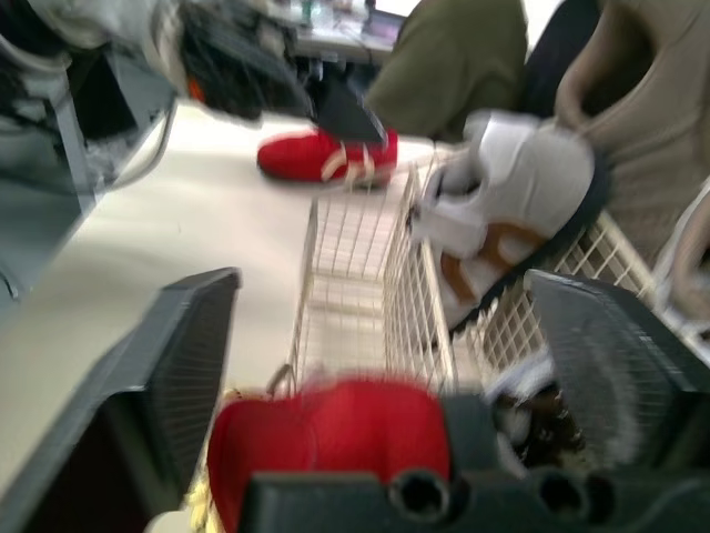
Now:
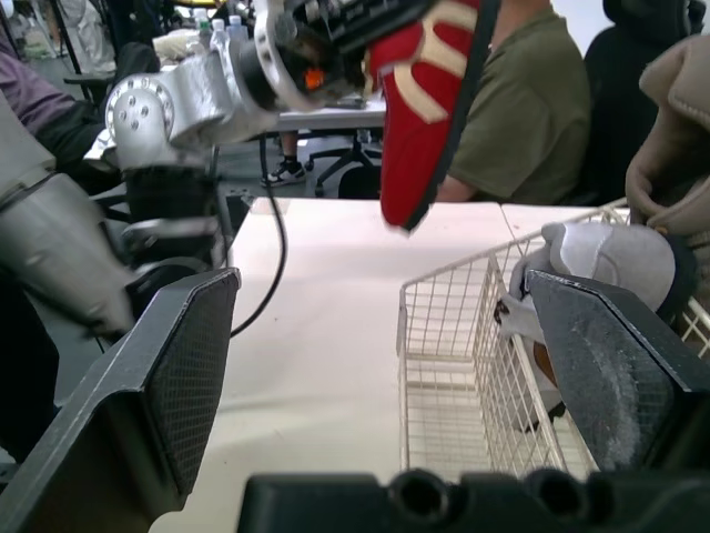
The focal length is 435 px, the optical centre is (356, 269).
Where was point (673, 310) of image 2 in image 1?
[584, 221]
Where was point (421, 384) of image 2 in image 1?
[326, 305]
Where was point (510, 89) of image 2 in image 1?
[456, 25]
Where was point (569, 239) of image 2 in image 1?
[491, 134]
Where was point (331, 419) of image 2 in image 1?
hidden
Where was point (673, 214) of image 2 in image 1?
[598, 125]
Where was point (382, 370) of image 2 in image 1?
[286, 288]
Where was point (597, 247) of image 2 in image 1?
[518, 145]
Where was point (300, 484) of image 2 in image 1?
on the gripper
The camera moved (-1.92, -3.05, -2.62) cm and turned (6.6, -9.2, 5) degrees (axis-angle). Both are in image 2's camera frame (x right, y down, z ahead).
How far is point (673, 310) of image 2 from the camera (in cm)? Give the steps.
Same point in image 1: (584, 221)
Lens distortion: small
Corrected for the turn = (584, 221) rotated by (-6.6, 9.2, -5) degrees = (676, 244)
Shift in y = 244 - 310 = -66 px
Pixels from centre = 244 - 269 = -25 px
Depth = (focal length * move down - pixels from centre * move ahead) / shift = (435 * (-3.05) - (-25) * (-2.62)) / (-66) = (-1326.75 - 65.5) / (-66) = -1392.25 / (-66) = 21.1 cm
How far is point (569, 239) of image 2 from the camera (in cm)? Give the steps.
Same point in image 1: (491, 134)
Lens distortion: small
Corrected for the turn = (491, 134) rotated by (-6.6, 9.2, -5) degrees = (556, 166)
Shift in y = 166 - 239 = -73 px
Pixels from centre = 166 - 269 = -103 px
Depth = (focal length * move down - pixels from centre * move ahead) / shift = (435 * (-3.05) - (-103) * (-2.62)) / (-73) = (-1326.75 - 269.86) / (-73) = -1596.61 / (-73) = 21.9 cm
